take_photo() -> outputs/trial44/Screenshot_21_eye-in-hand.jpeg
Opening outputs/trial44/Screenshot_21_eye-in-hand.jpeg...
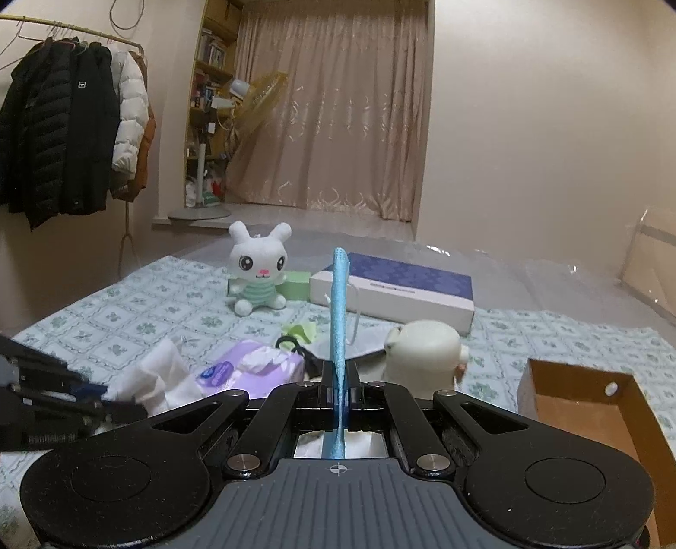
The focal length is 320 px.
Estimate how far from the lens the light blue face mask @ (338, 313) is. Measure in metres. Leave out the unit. 0.155
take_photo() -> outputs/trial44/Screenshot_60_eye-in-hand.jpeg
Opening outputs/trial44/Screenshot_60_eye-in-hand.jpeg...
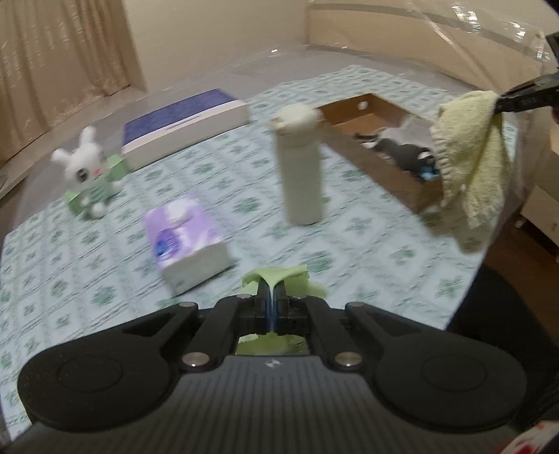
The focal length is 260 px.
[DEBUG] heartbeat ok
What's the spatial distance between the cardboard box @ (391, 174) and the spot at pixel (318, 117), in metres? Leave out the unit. 0.172
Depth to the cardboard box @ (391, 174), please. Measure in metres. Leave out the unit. 0.400
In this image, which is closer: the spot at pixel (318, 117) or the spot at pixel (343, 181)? spot at pixel (318, 117)
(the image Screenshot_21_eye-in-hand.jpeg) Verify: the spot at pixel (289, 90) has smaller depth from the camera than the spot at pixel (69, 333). No.
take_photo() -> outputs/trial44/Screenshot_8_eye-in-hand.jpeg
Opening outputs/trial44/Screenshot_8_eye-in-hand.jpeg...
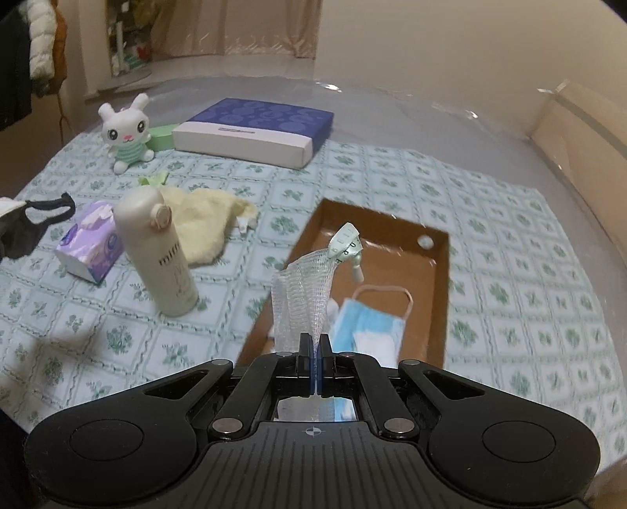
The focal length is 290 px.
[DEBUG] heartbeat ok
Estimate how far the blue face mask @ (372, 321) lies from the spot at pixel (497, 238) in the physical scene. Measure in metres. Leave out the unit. 0.383
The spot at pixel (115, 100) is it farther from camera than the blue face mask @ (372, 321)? Yes.
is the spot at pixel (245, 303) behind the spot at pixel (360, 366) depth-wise Yes.
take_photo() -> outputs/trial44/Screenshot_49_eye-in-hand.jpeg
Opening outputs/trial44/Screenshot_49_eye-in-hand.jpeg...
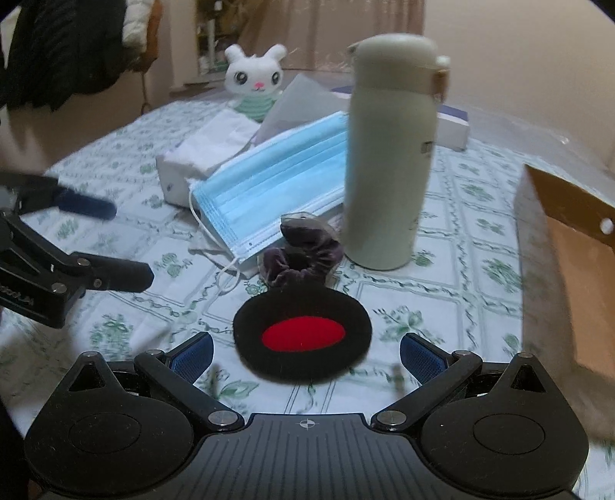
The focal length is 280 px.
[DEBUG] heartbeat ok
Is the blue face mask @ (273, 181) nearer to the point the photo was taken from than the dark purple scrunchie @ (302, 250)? No.
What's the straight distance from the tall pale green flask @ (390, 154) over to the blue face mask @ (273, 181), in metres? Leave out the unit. 0.109
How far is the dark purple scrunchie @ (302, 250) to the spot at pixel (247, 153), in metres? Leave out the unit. 0.111
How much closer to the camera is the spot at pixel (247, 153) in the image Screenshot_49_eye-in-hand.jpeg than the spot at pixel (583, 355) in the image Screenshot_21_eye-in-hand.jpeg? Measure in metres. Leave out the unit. 0.270
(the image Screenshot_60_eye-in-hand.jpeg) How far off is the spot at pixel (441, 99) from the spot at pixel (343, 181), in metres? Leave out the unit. 0.694
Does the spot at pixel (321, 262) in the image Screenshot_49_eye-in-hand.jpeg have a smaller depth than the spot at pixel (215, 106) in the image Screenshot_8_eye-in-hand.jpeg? Yes.
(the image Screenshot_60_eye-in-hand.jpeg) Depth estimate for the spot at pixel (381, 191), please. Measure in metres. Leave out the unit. 0.440
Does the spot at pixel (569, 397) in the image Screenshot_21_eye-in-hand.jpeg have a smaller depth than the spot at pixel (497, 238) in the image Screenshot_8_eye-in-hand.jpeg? Yes.
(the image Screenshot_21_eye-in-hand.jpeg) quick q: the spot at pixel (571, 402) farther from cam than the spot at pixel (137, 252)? No.
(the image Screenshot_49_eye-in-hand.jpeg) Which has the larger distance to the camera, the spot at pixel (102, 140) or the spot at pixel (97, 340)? spot at pixel (102, 140)
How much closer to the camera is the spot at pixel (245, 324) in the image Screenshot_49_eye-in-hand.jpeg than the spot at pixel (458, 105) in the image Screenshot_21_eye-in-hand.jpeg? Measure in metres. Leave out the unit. 1.043
